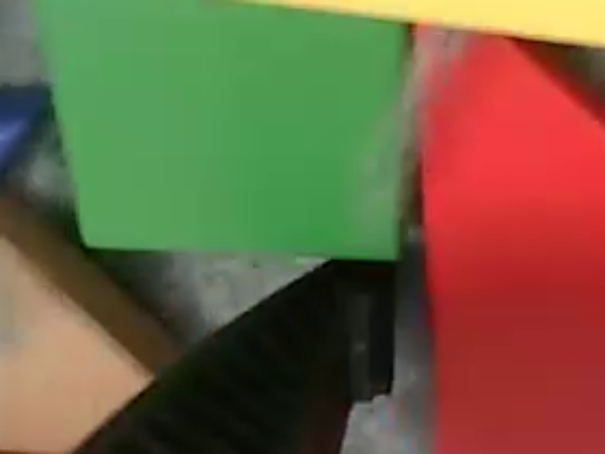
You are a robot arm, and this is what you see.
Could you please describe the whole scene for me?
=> This is a blurry close-up of several brightly coloured, straight-edged pieces on a mottled grey surface. A green piece and a red piece take up much of the view, with parts of yellow, blue and tan pieces around the edges. A dark, ribbed part, probably a gripper finger, reaches in from the bottom.
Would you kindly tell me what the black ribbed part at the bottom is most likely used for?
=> Gripping and picking up objects.
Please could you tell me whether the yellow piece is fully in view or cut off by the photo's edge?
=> It is cut off by the photo's edge.
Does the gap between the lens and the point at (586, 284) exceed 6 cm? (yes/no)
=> yes
